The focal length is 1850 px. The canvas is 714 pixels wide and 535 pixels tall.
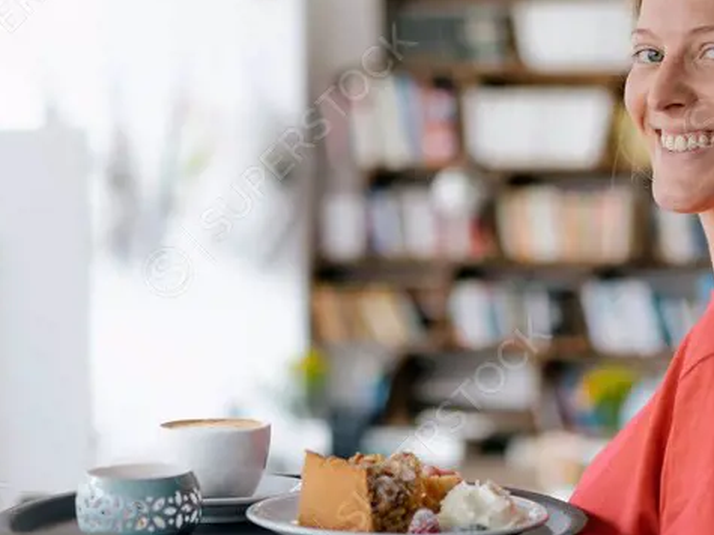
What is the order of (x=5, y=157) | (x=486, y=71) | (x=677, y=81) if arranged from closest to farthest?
(x=677, y=81) → (x=5, y=157) → (x=486, y=71)

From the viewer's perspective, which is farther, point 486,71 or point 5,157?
point 486,71

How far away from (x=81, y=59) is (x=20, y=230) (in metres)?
3.82

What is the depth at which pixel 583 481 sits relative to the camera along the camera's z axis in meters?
1.61

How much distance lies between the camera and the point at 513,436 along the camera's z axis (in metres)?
6.21

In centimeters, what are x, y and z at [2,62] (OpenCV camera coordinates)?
(-117, -68, 614)

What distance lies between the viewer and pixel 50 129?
7.87 ft

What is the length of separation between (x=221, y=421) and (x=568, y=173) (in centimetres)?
455

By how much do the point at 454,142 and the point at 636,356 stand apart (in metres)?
0.92

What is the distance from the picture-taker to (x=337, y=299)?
6.19 meters

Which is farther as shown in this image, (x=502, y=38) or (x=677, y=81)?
(x=502, y=38)

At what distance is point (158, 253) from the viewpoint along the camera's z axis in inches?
239

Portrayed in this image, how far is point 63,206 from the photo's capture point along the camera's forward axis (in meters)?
2.41

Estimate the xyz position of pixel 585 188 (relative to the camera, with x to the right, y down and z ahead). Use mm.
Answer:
(775, -268, 6241)

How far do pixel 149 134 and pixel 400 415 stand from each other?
4.15ft

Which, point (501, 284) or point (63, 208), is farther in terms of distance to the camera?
point (501, 284)

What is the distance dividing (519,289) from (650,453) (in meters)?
4.75

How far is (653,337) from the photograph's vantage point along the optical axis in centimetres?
600

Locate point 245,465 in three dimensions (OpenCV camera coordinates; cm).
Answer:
(-10, 18, 171)

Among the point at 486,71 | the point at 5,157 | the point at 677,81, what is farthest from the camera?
the point at 486,71

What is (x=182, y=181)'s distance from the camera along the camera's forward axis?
6.04 metres

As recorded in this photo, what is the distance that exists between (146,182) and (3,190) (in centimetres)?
368

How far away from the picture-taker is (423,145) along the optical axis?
20.0 ft
